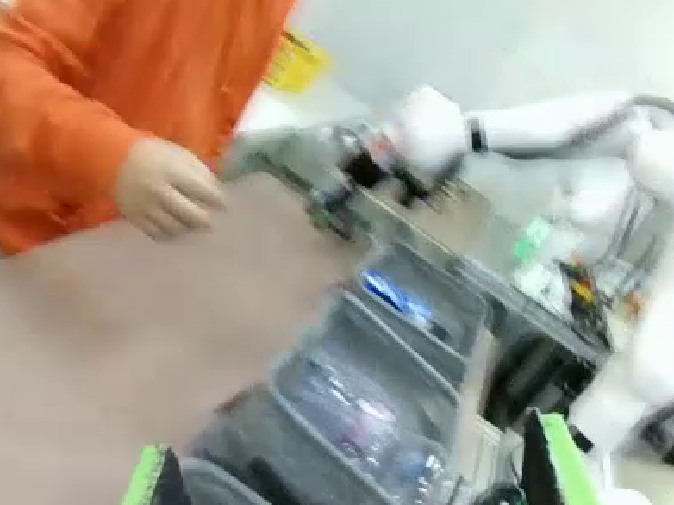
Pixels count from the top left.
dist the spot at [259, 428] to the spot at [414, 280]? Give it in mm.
647 mm
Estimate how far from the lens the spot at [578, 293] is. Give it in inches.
84.5 in
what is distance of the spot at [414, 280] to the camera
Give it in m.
1.132 m
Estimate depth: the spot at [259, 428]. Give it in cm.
52.8 cm
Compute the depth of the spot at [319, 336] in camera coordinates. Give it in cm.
73.8 cm
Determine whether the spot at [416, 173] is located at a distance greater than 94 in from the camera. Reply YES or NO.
NO
